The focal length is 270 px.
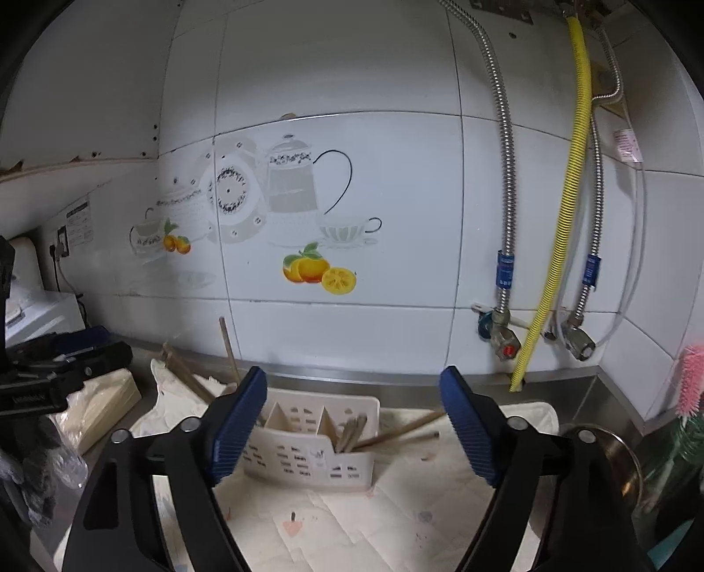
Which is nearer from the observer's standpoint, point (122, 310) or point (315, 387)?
point (315, 387)

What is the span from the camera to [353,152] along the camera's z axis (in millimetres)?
290

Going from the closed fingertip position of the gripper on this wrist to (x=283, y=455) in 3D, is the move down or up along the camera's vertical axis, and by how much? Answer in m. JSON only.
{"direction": "down", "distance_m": 0.148}

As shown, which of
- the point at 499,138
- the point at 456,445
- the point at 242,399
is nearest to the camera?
the point at 242,399

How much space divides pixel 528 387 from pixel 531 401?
35 millimetres

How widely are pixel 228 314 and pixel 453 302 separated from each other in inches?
13.30

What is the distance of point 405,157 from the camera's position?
0.284 m

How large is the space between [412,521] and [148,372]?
1.899 ft

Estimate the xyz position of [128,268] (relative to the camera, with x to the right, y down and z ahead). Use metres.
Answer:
(-0.444, -0.062, 0.404)

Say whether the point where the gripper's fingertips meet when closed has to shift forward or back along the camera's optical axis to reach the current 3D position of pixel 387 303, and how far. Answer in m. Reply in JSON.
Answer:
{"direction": "forward", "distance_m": 0.226}

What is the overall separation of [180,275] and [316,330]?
25.2 centimetres

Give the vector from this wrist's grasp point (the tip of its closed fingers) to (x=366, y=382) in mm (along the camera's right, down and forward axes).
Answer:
(21, 84, 252)

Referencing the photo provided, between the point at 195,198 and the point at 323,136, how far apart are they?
21.0cm

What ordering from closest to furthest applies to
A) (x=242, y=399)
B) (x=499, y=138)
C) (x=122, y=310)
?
(x=242, y=399) → (x=499, y=138) → (x=122, y=310)

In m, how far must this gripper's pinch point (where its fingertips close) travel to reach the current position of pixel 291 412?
0.237

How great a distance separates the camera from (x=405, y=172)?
291 millimetres

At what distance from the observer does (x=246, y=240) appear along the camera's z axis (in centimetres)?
35.0

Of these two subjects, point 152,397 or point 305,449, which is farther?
point 152,397

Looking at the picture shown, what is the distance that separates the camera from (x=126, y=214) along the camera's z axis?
36.0 centimetres

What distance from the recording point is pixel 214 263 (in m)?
0.371

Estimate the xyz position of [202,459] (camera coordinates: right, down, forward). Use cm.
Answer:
(-4.3, 4.7, 6.0)

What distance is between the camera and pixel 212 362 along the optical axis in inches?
16.42

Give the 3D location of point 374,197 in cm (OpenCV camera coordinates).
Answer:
(2.7, -12.2, 30.7)

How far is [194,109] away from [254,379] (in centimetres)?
41.7

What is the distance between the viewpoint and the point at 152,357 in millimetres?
439

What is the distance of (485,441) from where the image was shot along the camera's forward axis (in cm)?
6.8

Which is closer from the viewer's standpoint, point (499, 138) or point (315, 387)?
point (499, 138)
